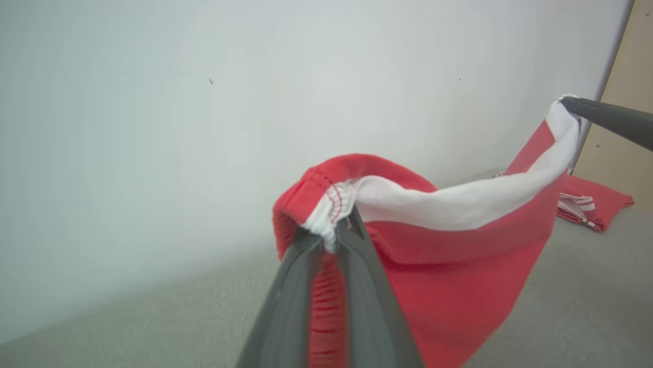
**What's the as-the-crow-flies distance from point (81, 158) to point (272, 97) in cm? Answer in JSON.**
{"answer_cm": 32.9}

**Depth order question: does point (510, 69) come after point (272, 97) going away from the camera? Answer in JSON.**
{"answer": true}

**What depth does the camera see point (533, 64) at in cm? Answer in JSON.**
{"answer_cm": 77.5}

**Less than 20 cm from the camera: is that where point (81, 158) is? Answer in JSON.**
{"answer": false}

**closer one? point (448, 58) / point (224, 328)
Answer in JSON.**
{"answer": "point (224, 328)"}

